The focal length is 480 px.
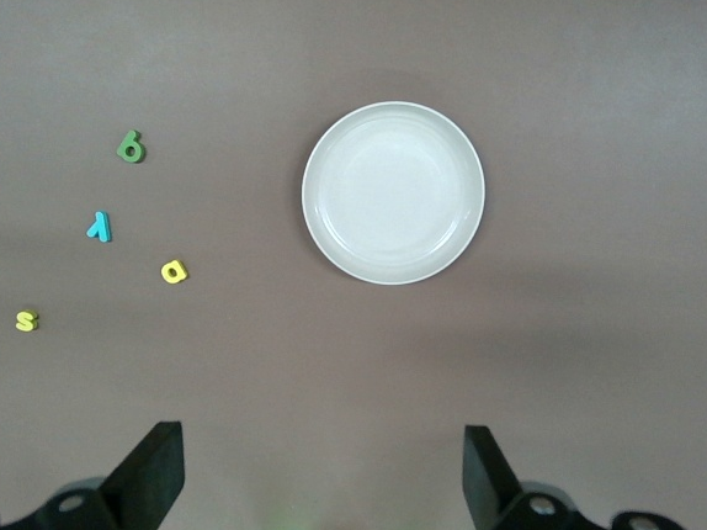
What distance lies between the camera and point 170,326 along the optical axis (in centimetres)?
58.1

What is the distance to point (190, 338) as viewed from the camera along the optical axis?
0.585m

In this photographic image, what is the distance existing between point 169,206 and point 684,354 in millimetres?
650

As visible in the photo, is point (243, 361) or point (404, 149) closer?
point (404, 149)

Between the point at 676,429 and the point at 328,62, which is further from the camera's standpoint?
the point at 676,429

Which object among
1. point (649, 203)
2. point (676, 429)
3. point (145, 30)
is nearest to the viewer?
point (145, 30)

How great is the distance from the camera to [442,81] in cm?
51.1

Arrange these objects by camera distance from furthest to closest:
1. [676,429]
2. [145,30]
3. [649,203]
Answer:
[676,429], [649,203], [145,30]

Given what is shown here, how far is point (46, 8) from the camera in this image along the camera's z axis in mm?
495

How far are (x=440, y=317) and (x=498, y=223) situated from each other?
13.0 centimetres

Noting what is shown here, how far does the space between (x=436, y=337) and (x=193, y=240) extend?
31.1 cm

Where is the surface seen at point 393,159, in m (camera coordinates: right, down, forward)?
(0.044, -0.117, 0.527)

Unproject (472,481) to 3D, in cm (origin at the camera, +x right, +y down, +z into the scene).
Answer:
(3.5, 6.3, 13.9)

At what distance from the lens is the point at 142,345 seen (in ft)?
1.929

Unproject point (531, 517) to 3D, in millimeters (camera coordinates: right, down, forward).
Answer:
(38, 54, 101)

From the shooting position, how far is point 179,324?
581 millimetres

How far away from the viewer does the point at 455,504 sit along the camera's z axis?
2.106 ft

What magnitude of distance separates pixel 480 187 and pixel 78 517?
0.478m

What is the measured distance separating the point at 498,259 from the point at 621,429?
0.289 meters

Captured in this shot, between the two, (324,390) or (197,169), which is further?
(324,390)

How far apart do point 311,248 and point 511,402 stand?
32.1 centimetres

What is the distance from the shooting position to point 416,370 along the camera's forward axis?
1.948 feet

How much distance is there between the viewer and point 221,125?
523mm
